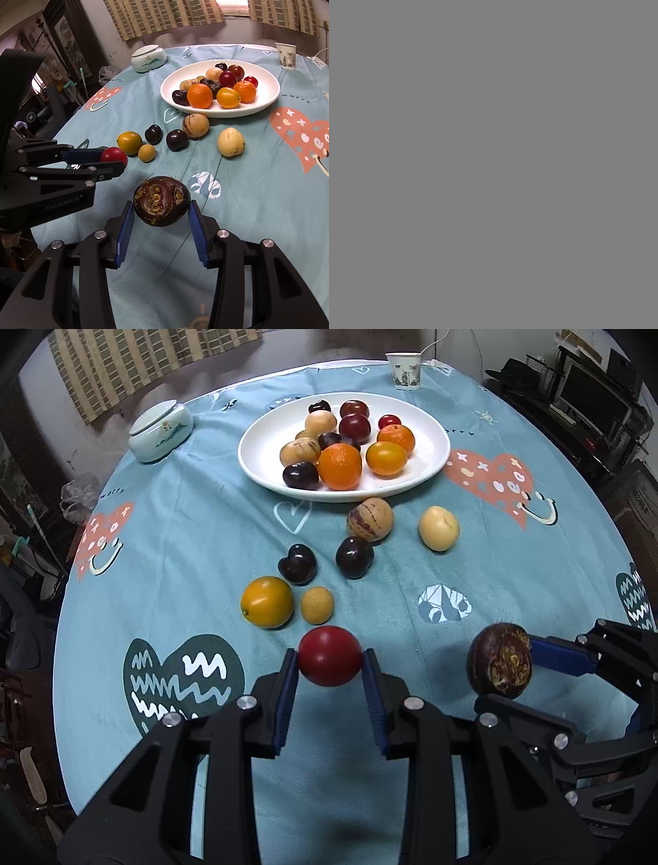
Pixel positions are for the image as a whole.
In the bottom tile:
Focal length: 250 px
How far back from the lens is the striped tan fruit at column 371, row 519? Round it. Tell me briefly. Around 19 centimeters.
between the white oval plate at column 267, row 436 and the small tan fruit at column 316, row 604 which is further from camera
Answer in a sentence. The more distant is the white oval plate.
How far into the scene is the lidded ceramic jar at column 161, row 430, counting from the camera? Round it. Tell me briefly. Estimated at 30 centimeters.
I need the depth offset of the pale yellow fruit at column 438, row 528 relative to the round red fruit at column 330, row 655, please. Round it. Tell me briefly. Roughly 8 centimeters.
